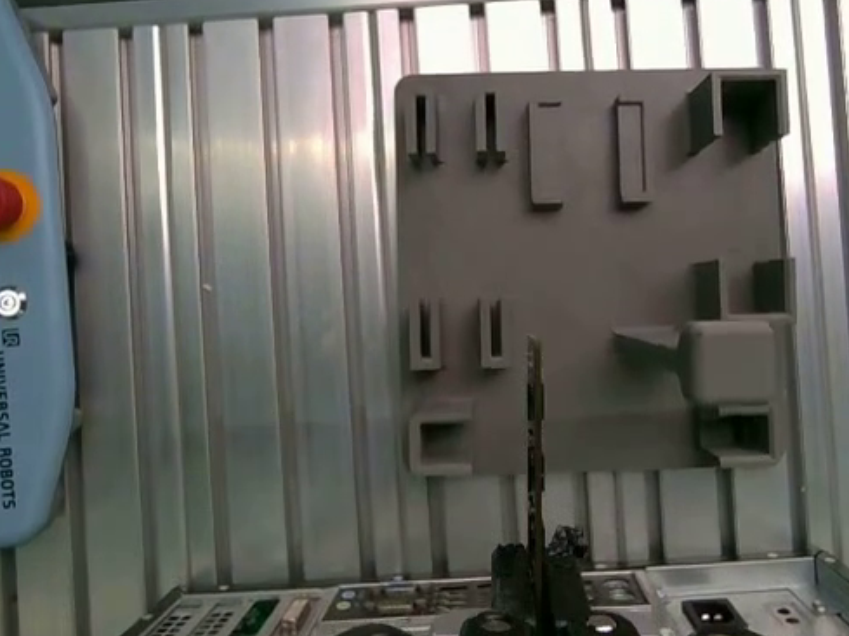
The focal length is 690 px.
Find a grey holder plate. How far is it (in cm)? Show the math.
Location: (592, 211)
Opposite edges: (589, 73), (600, 469)
Size in pixels = sqrt((600 - 589)^2 + (469 - 73)^2) = 396 px
Physical size ≈ 21.4 cm
Distance from the camera = focal length * physical size / size in pixels = 690 * 21.4 / 396 = 37.3 cm
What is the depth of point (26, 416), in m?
0.343
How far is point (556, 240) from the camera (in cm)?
37.2
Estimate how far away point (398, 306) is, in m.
0.374
